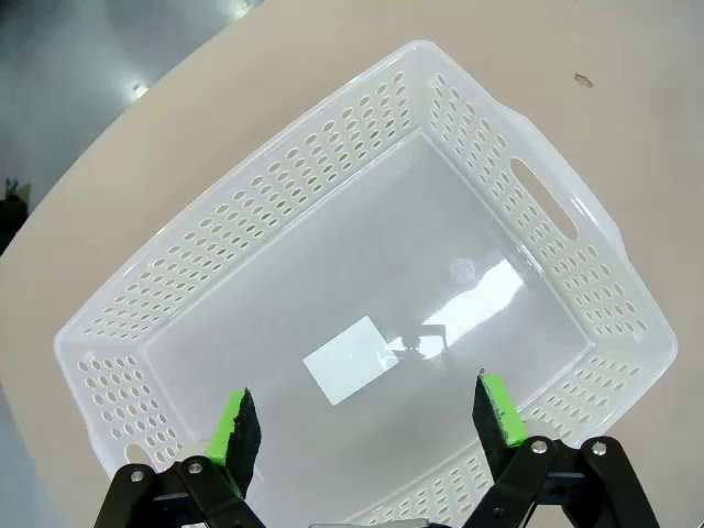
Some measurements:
The spot at (498, 112) closer than 9 cm to the lens? Return a boolean. False
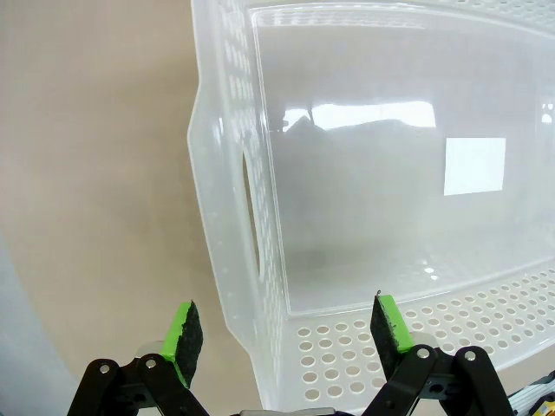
The spot at (171, 55) closer than 6.6 cm to the lens? Return a boolean. False
